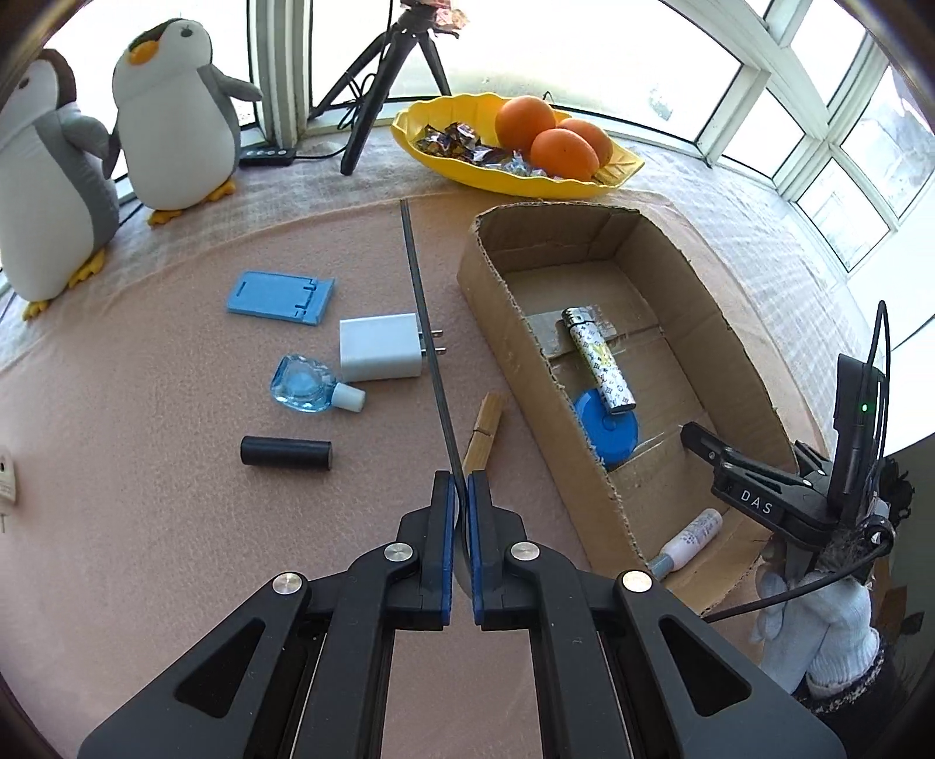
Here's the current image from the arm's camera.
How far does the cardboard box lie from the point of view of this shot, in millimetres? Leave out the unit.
246

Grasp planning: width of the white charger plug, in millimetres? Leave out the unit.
46

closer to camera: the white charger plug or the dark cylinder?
dark cylinder

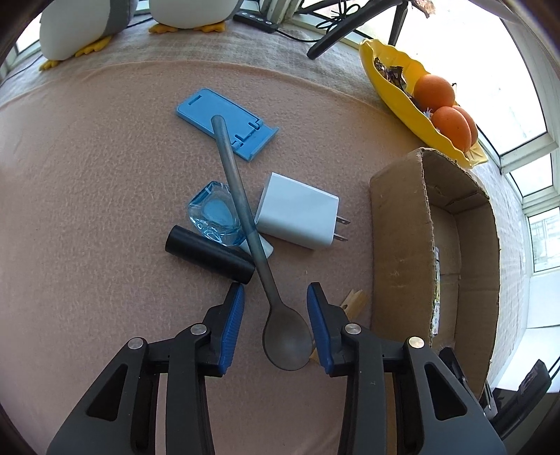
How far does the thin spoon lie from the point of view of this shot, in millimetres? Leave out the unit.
123

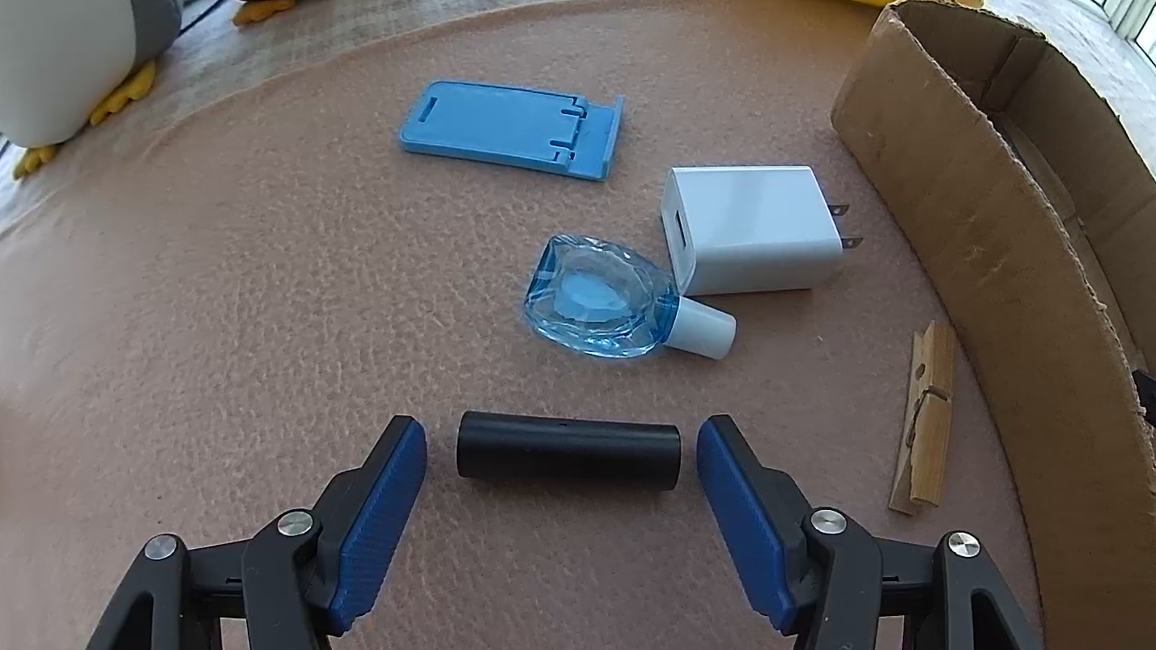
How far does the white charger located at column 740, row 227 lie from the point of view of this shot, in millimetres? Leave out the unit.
125

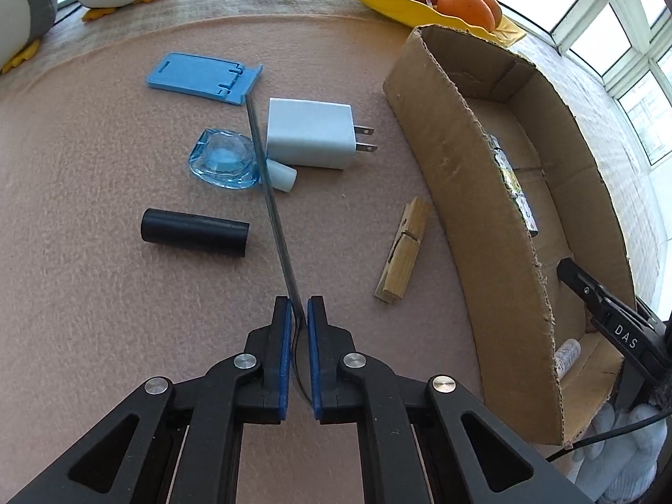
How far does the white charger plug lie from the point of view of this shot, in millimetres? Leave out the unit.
139

